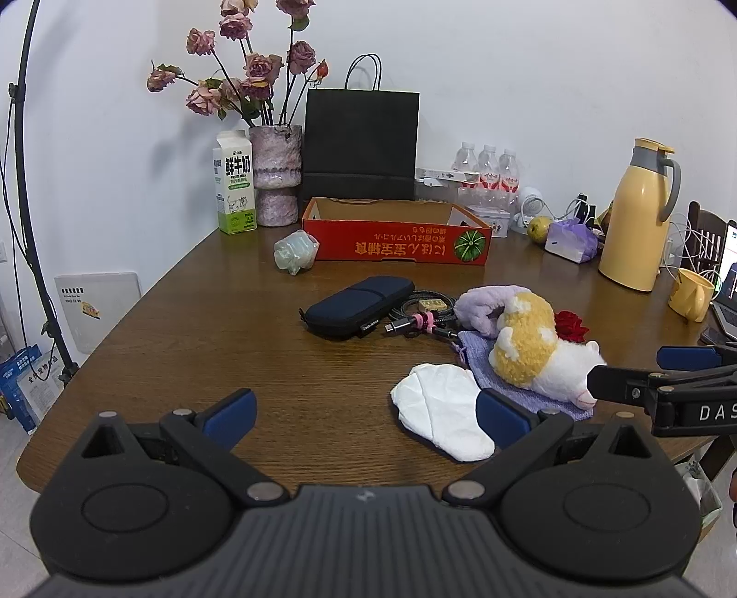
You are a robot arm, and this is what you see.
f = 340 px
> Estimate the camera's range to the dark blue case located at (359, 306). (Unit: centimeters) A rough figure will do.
36 centimeters from the camera.
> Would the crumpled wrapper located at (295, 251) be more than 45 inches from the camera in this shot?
no
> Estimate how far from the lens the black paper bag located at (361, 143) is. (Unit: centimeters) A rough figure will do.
Roughly 70 centimeters from the viewpoint.
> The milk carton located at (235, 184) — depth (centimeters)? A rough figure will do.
Close to 67 centimeters.
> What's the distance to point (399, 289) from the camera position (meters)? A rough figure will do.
It's 0.40 meters away.
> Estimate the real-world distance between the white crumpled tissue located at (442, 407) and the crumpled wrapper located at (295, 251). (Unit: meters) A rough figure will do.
Close to 0.32 meters.
